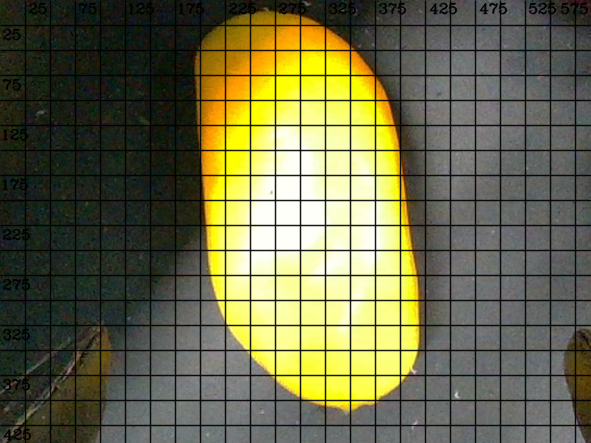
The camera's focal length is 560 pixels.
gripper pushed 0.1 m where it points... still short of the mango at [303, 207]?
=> no
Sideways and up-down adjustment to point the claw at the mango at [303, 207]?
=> 0.005 m to the left; 0.001 m up
